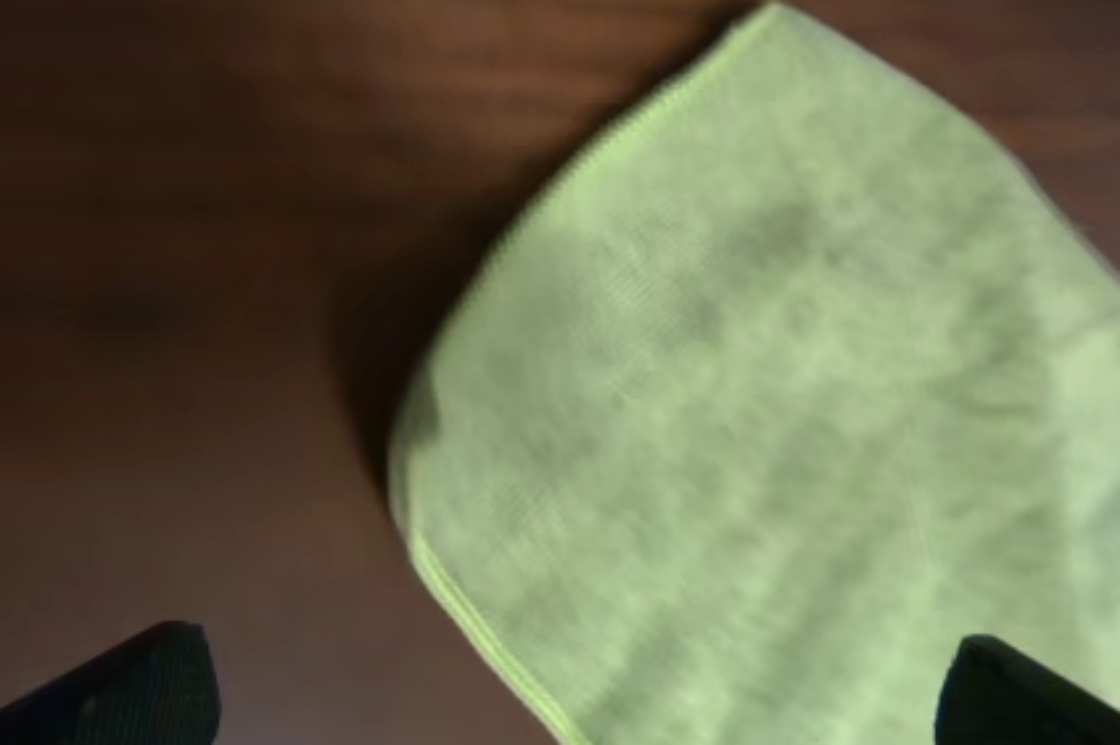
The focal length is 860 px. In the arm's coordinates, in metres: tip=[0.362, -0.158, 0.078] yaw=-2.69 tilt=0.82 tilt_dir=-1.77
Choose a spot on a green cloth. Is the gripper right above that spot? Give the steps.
Green cloth: at (785, 458)
Where the gripper would land: (322, 598)
Gap right in the image ≈ 0.125 m
Gap up in the image ≈ 0.033 m
Image right, in the arm's axes = (cos(yaw), sin(yaw)) = (cos(-2.69), sin(-2.69)) = (-0.900, -0.436)
Image up, in the arm's axes = (-sin(yaw), cos(yaw)) = (0.436, -0.900)
Move = gap right * image right + gap up * image up = 0.125 * (-0.900, -0.436) + 0.033 * (0.436, -0.900) = (-0.098, -0.084) m
Target = tip + move = (0.362, -0.158) + (-0.098, -0.084) = (0.264, -0.242) m
Distance to move = sqrt((-0.098)^2 + (-0.084)^2) = 0.129 m
Lined up (within 0.02 m)? 0.129 >= 0.02, so no
